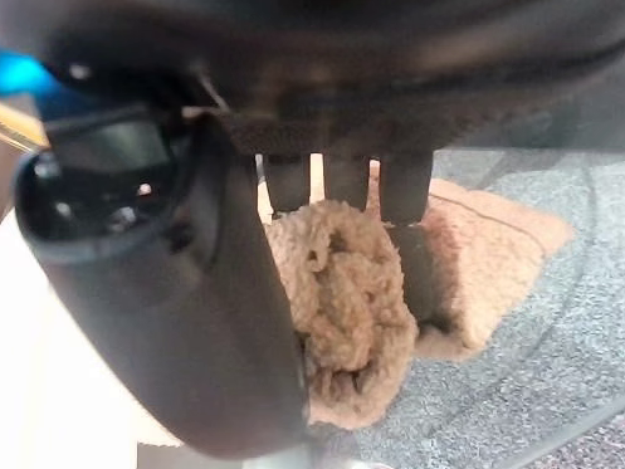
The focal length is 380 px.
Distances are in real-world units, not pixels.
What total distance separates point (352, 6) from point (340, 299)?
56 mm

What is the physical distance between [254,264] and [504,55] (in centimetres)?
4.8

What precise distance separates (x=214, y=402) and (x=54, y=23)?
0.07 m

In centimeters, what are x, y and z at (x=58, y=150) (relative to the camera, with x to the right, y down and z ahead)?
(-3.7, -1.2, 5.6)

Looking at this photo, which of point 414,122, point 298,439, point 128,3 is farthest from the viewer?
point 298,439

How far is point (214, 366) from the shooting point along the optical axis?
6.8 centimetres

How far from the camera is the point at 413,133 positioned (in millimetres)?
71

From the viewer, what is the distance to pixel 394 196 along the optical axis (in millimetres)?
106

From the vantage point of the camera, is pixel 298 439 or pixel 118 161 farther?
pixel 298 439

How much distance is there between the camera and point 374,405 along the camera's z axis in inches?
3.48

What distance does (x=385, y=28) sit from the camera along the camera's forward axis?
0.05 metres

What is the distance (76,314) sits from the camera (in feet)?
0.19

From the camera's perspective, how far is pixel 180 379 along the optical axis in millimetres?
68

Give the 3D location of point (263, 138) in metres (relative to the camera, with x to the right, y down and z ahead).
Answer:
(-0.009, -0.018, 0.072)

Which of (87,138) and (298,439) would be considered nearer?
(87,138)

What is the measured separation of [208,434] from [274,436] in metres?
0.01

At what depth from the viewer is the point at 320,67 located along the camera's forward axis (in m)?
0.05

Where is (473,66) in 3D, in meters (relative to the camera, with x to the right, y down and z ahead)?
(0.022, -0.023, 0.053)

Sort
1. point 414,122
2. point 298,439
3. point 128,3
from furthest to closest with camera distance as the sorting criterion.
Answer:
point 298,439
point 414,122
point 128,3

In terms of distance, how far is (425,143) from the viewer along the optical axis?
0.08 meters

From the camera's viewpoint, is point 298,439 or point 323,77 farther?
point 298,439

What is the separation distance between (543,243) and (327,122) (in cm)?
10.6

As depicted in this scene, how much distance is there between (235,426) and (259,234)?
0.140 feet
